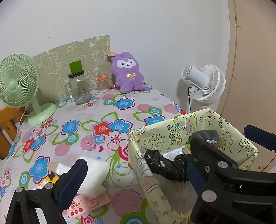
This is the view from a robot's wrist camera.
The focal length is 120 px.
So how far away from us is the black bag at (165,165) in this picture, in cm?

15.9

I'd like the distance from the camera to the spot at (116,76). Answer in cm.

55.6

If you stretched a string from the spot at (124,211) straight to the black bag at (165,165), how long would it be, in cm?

11.5

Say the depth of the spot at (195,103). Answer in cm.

104.3

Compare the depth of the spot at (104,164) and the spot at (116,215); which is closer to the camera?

spot at (116,215)

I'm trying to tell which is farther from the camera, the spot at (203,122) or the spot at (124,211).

spot at (203,122)

